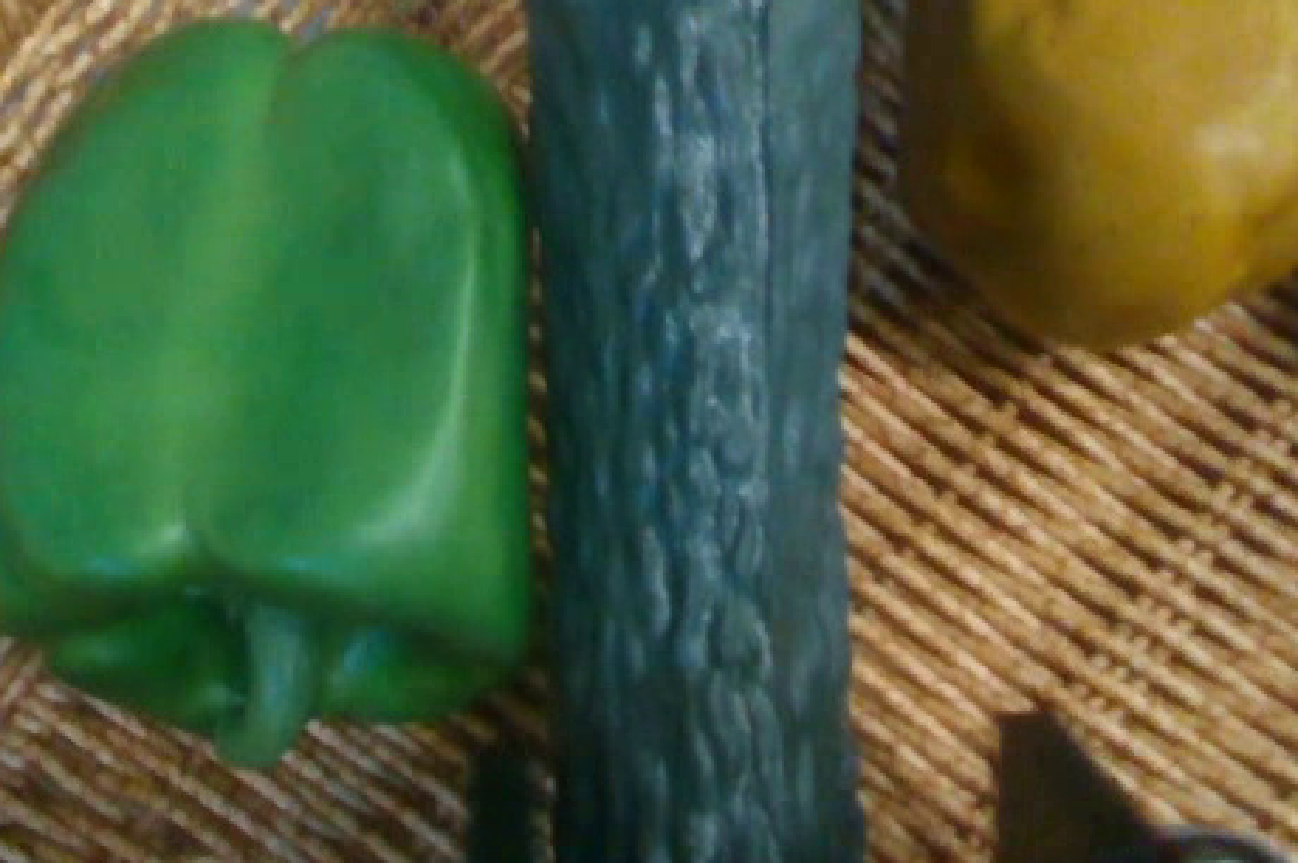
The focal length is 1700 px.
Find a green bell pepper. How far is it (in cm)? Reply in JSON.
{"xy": [263, 390], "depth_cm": 18.7}
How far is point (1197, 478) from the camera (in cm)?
23.6
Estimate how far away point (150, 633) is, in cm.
20.3
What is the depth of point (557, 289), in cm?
19.5
